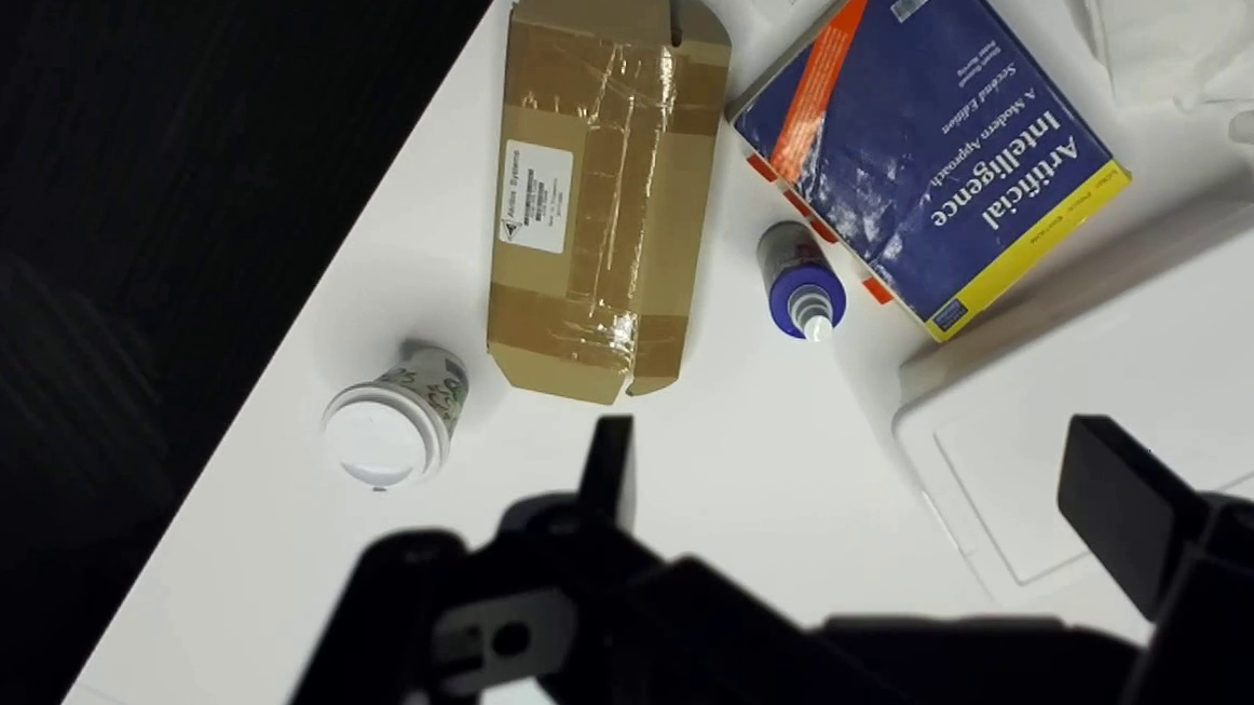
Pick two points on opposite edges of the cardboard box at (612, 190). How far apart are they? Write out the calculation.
Actual size: about 15.3 cm
Endpoints: (497, 173), (705, 205)
Apparent size = sqrt((705 - 497)^2 + (205 - 173)^2) = 210 px
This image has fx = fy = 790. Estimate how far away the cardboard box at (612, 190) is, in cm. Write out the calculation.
Distance from the camera = focal length * actual size / apparent size = 790 * 15.3 / 210 = 57.6 cm
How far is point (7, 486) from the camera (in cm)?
165.9
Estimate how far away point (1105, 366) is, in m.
0.564
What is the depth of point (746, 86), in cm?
59.7
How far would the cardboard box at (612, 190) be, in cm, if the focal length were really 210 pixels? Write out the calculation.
Distance from the camera = focal length * actual size / apparent size = 210 * 15.3 / 210 = 15.3 cm
